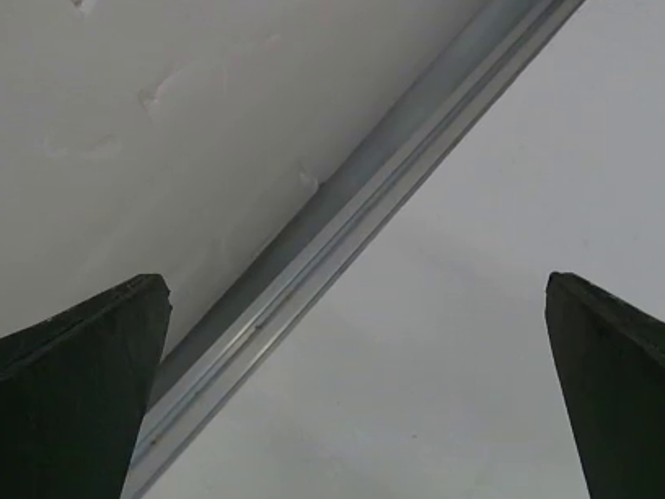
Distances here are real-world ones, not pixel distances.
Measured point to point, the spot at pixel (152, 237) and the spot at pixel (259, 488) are 148 millimetres apart.
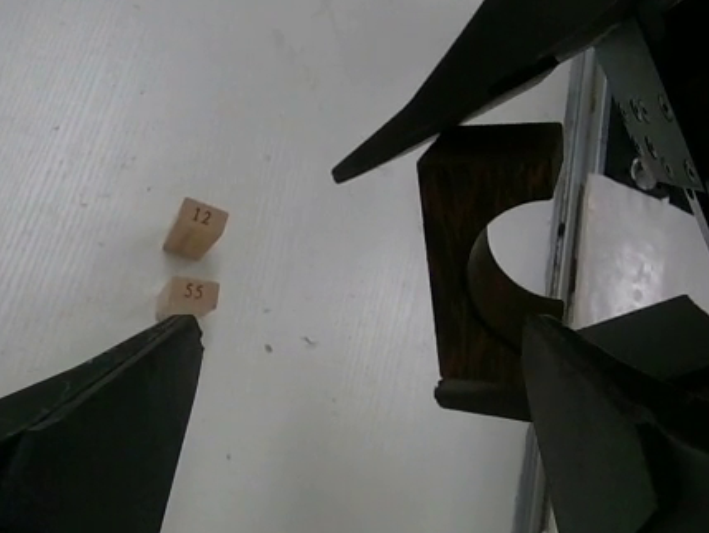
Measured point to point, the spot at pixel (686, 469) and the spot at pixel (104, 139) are 403 millimetres apart.
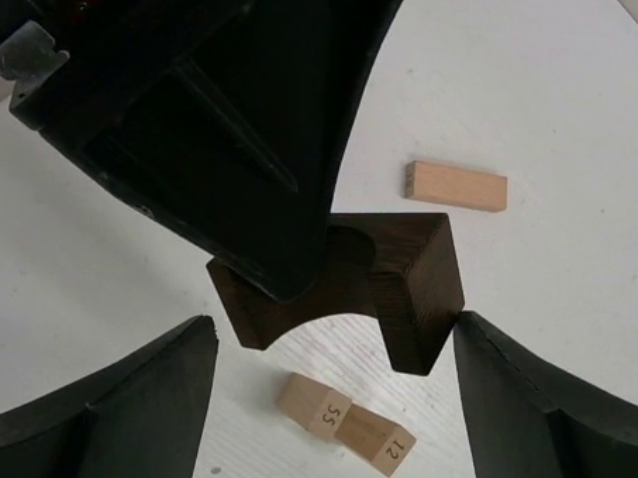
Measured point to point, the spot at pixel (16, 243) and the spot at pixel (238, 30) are 262 millimetres apart.
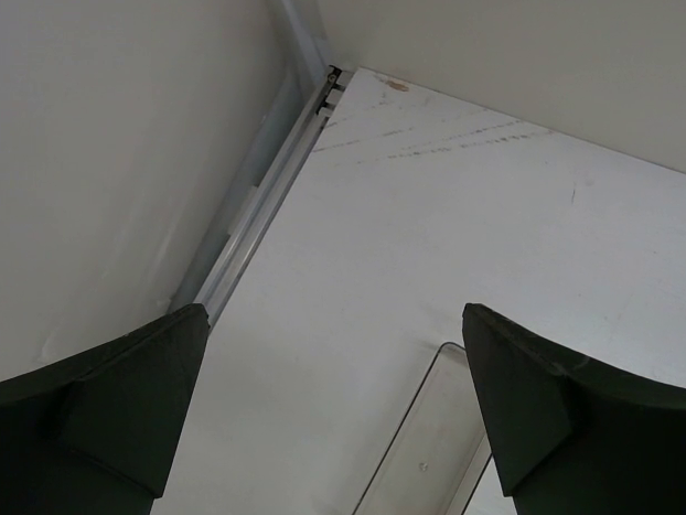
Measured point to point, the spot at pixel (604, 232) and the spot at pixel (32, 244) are 534 millimetres apart.
